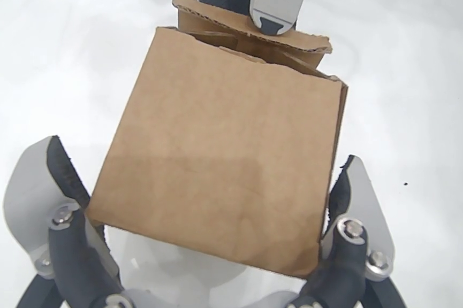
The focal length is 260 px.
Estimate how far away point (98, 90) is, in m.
0.18
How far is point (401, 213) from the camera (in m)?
0.18
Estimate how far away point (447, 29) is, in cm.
23.4
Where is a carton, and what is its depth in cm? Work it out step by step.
Position in the image: (222, 159)
Edges: (126, 105), (332, 164)
Span in the image = sqrt((332 - 126)^2 + (164 - 105)^2) = 214 px
True span: about 8.0 cm
Depth = focal length * true span / span in the image = 260 * 8.0 / 214 = 9.7 cm
